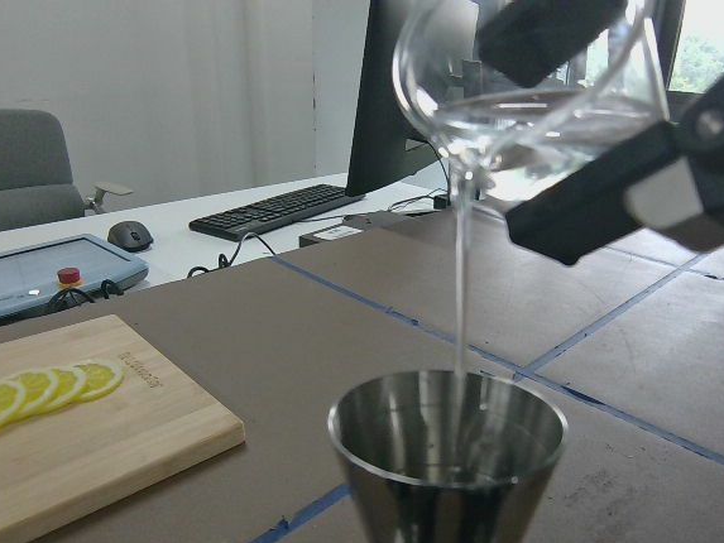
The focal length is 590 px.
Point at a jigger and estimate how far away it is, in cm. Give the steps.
Pixel: (445, 501)
Edge pixels: (350, 488), (543, 488)
Apparent size = 543 − 350 = 193 px
Actual size ≈ 3.7 cm
Distance from the camera = focal length × actual size / apparent size = 590 × 3.7 / 193 = 11.3 cm
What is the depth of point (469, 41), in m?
0.122
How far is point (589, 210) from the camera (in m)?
0.116
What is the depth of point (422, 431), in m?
0.145
